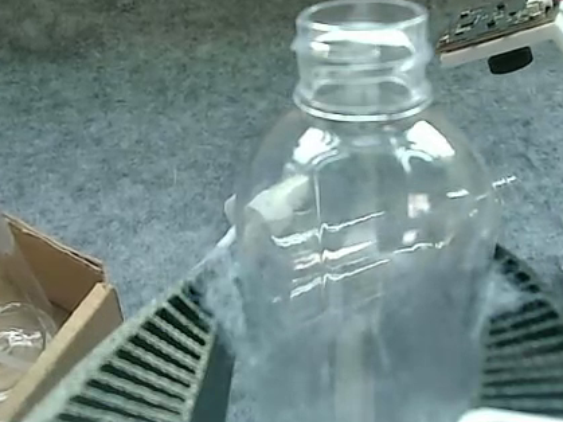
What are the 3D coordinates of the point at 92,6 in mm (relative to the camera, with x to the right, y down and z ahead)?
(-110, -118, 346)

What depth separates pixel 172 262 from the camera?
0.243 metres

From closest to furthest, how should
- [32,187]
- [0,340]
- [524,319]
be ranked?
[524,319], [0,340], [32,187]

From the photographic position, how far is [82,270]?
196 millimetres

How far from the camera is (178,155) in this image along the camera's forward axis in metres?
0.279

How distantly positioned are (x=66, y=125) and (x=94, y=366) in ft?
0.699

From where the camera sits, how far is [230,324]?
11.4cm

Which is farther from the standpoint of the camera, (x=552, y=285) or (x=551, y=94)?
(x=551, y=94)

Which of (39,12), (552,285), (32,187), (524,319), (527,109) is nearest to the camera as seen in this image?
(524,319)

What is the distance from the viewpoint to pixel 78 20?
0.336 metres

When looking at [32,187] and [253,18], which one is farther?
[253,18]

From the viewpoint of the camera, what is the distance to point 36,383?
0.169 meters

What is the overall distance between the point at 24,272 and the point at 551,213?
215mm

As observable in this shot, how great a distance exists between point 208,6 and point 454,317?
288 mm

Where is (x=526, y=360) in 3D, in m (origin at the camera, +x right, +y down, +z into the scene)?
(0.038, 0.023, 0.095)

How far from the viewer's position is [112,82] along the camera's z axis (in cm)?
30.7

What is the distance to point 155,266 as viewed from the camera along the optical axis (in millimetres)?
242

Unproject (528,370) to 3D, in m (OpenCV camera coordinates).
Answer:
(0.037, 0.024, 0.094)

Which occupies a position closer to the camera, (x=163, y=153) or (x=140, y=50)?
(x=163, y=153)

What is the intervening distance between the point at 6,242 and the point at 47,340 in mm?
45

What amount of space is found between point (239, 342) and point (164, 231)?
14.4cm

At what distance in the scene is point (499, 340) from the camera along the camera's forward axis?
101 millimetres

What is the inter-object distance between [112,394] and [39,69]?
0.259 metres
